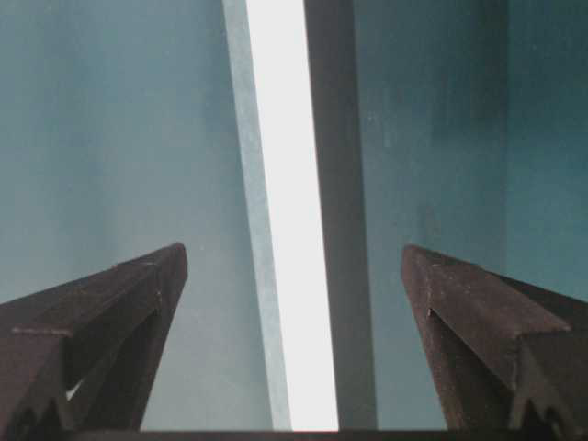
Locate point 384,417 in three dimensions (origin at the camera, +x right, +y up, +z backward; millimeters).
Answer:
(39, -77, -244)

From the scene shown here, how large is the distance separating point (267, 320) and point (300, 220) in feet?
0.14

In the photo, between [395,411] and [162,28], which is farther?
[395,411]

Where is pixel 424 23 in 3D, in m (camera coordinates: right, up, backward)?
(0.045, 0.069, -0.199)

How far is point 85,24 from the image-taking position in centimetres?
20.1

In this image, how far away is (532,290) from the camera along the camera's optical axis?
11.0 cm

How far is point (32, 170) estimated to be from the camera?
8.53 inches

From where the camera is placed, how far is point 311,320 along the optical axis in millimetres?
229

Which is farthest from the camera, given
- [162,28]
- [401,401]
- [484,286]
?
[401,401]

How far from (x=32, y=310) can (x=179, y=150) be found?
120mm

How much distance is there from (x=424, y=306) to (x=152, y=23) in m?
0.13

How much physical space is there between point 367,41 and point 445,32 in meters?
0.03

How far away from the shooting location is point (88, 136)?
0.698 ft

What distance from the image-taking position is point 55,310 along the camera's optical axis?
3.99 inches

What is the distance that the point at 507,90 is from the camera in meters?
0.20

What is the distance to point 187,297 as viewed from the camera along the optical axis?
9.10 inches

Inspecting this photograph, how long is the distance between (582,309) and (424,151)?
12.1 centimetres

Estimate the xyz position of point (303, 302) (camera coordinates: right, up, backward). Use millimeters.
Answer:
(5, -28, -228)

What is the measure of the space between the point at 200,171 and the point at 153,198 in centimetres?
2.1

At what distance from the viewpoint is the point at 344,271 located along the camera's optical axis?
8.71 inches

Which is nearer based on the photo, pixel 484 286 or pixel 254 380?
pixel 484 286

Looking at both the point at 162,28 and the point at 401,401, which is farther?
the point at 401,401

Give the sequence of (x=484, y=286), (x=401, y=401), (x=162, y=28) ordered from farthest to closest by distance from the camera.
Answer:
(x=401, y=401)
(x=162, y=28)
(x=484, y=286)
